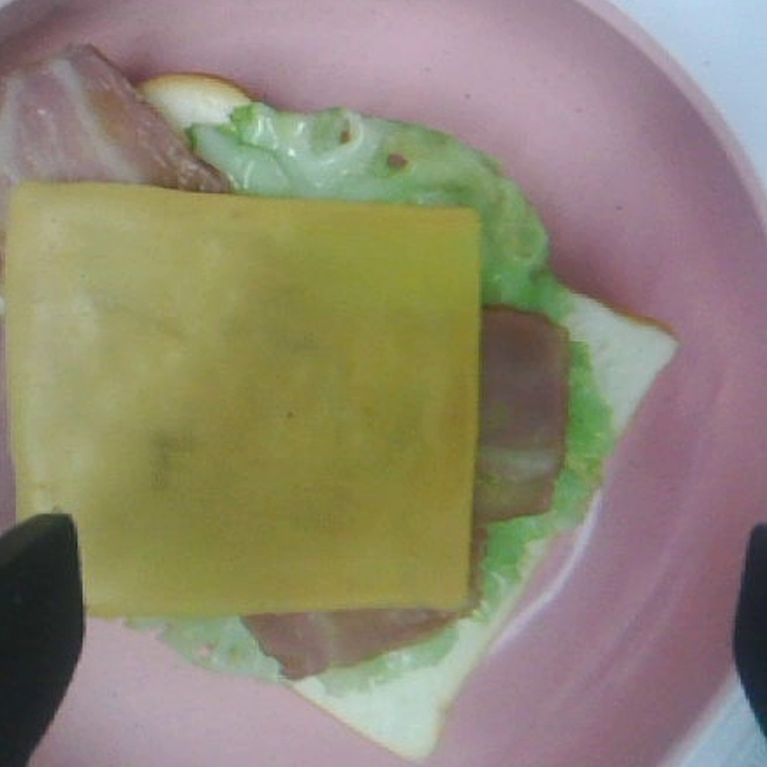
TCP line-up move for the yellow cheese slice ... left 3.0 centimetres, then up 1.3 centimetres
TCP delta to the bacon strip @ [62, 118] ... left 6.2 centimetres, then up 5.5 centimetres, then forward 6.3 centimetres
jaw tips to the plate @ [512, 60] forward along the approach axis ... 9.6 centimetres
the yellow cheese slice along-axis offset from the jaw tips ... 4.5 centimetres
